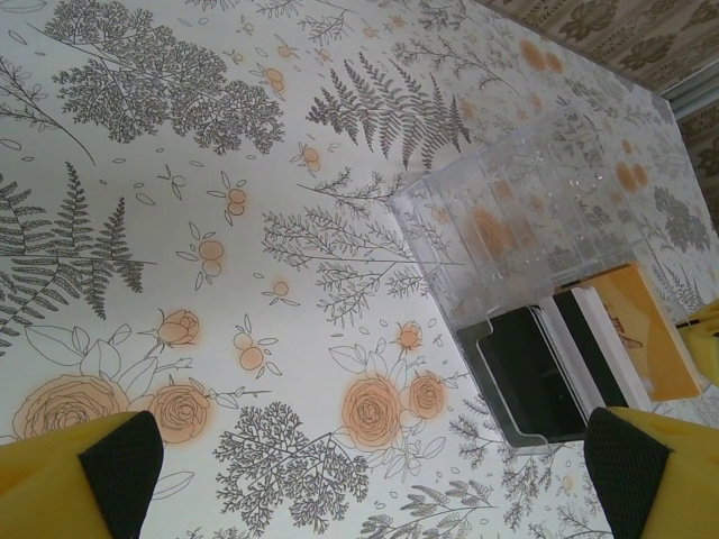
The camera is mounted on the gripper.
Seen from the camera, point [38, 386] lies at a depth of 0.179 meters.
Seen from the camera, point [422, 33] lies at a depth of 0.391 meters.
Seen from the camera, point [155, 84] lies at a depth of 0.245 meters.
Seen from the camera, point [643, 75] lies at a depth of 0.657 meters.
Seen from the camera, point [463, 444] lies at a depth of 0.281 meters.
